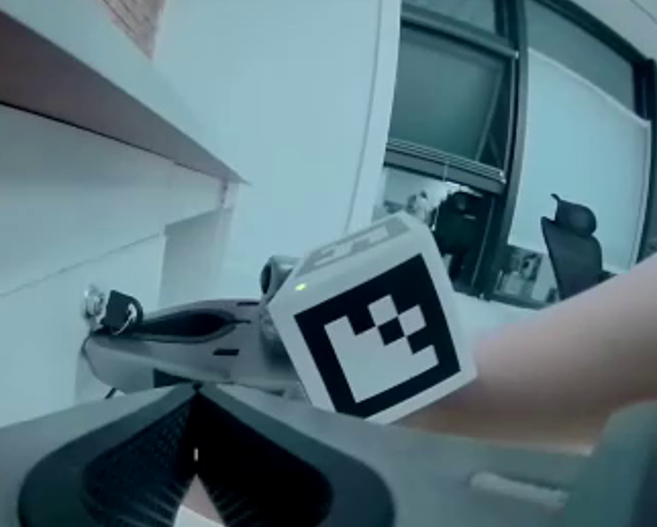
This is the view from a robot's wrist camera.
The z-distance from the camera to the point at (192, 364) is 5.2 in.
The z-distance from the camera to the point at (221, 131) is 49.4 in.
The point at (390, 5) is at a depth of 51.1 in.
